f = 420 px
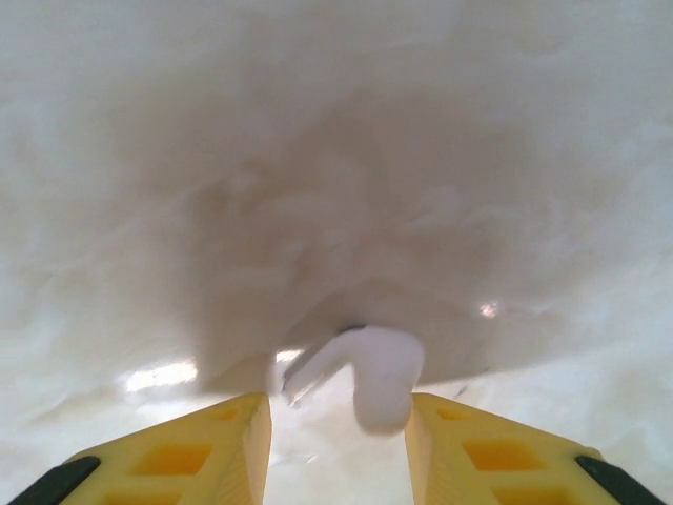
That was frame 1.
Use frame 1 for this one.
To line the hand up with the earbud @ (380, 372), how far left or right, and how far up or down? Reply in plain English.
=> 0.010 metres to the right and 0.008 metres up to line up with the earbud @ (380, 372).
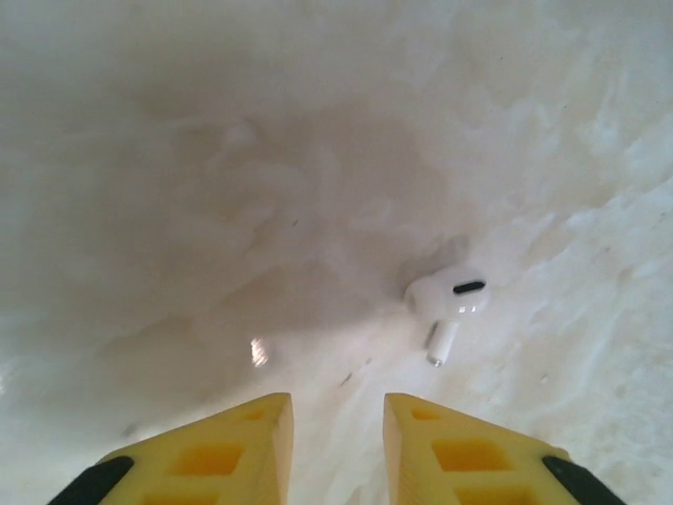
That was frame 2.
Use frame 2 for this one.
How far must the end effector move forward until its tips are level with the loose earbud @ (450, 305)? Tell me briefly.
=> Close to 0.039 metres.
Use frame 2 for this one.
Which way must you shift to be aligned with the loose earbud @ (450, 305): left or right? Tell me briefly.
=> Hmm, right.
